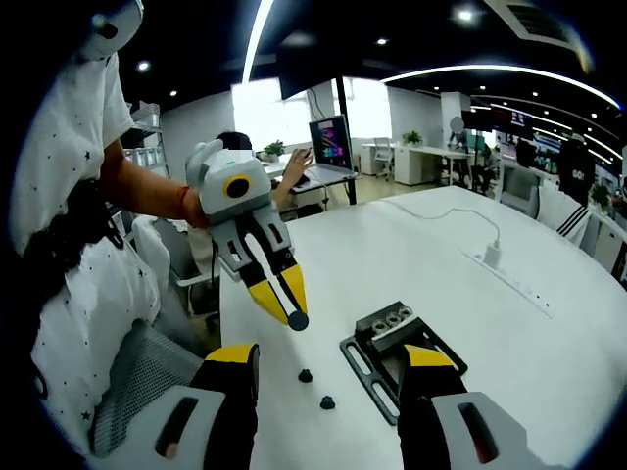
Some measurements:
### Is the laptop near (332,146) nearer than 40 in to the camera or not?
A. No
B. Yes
B

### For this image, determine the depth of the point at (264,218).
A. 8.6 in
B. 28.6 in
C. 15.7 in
A

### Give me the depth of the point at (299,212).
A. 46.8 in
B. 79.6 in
B

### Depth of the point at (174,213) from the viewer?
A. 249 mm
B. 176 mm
A

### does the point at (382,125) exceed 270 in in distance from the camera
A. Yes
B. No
B

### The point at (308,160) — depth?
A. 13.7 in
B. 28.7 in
B

